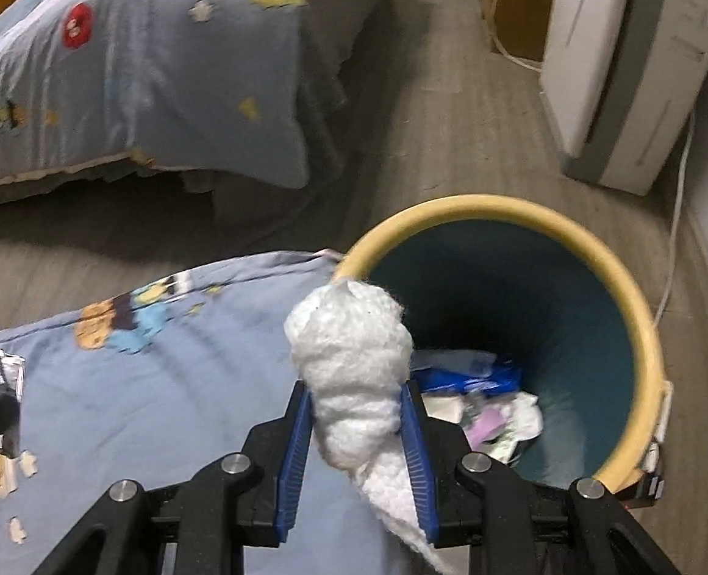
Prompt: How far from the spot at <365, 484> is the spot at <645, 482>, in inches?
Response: About 16.2 in, straight-line.

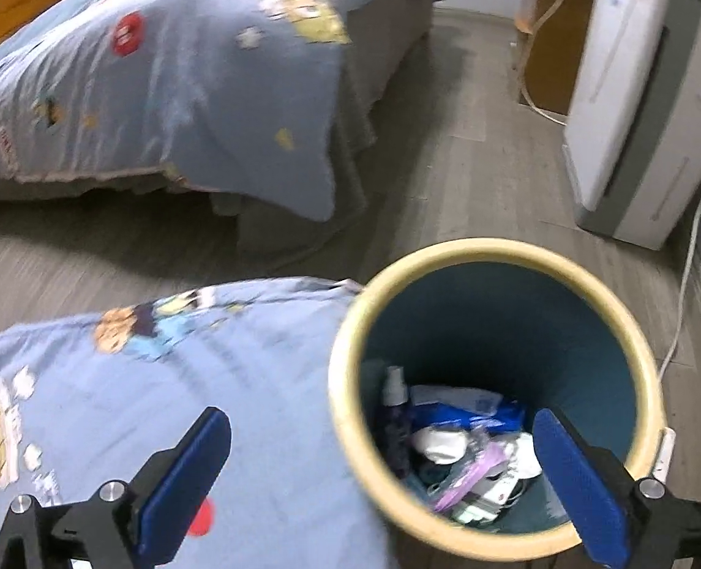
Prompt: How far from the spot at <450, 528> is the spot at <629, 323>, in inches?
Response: About 8.8 in, straight-line.

